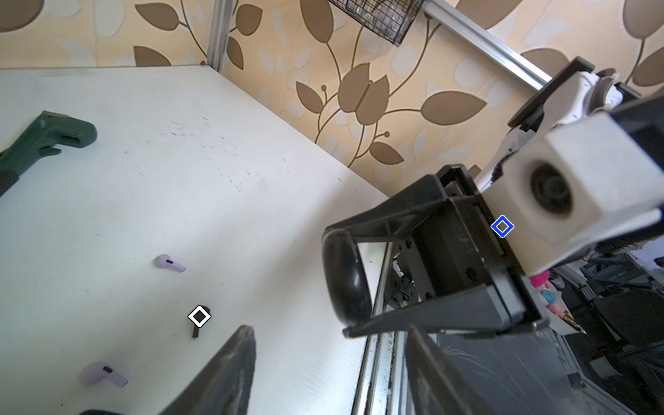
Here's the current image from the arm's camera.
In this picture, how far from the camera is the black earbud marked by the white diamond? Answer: 26.7 centimeters.
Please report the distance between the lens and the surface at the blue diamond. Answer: 13.5 centimeters.
